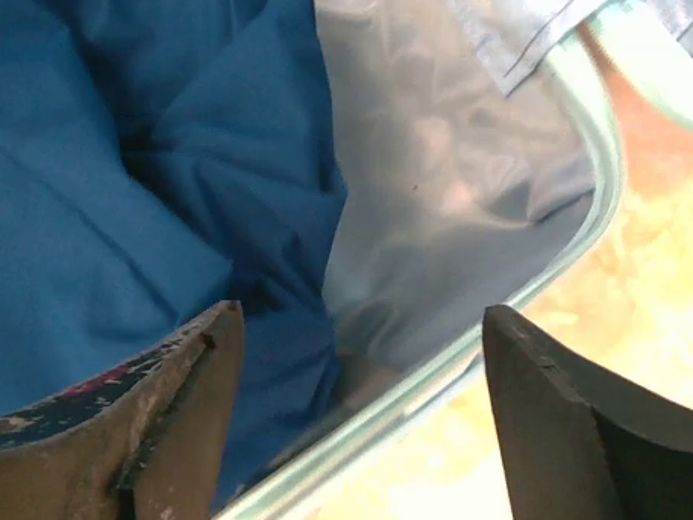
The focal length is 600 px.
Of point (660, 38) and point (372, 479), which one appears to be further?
point (372, 479)

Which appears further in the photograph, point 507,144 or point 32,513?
point 507,144

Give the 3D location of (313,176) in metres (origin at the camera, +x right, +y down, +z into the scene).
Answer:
(-0.013, -0.033, 0.232)

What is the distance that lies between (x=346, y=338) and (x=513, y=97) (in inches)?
5.74

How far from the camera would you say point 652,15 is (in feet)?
0.699

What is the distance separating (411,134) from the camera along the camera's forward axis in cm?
34.0

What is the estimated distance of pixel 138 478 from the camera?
0.270 feet

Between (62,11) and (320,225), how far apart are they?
0.477 ft

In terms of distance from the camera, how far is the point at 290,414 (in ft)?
0.794

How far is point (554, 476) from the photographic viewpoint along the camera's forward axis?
92mm

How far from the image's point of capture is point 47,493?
0.197 feet

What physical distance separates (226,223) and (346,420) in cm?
8.7

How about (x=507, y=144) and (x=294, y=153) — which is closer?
(x=294, y=153)

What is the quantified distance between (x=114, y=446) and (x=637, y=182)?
1.132 feet

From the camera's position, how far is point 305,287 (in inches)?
9.19

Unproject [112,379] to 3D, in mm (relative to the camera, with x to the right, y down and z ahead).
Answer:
(-37, 19, 97)

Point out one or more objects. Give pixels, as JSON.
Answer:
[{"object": "garment", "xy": [59, 197]}]

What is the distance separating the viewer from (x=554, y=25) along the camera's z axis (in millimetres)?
222
